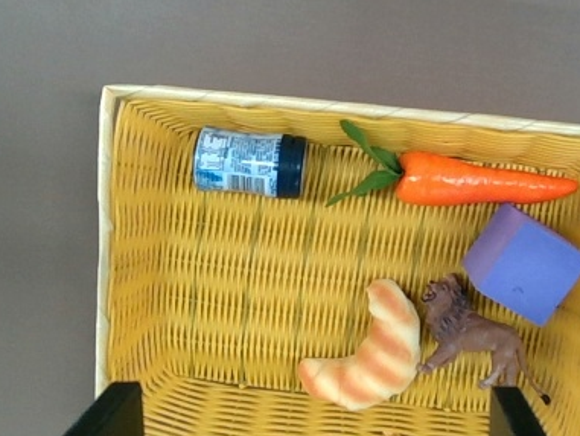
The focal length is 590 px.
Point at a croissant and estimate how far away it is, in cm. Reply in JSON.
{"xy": [366, 349], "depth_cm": 47.5}
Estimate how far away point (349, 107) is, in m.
0.400
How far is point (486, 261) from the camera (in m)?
0.434
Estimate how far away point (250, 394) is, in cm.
49.6
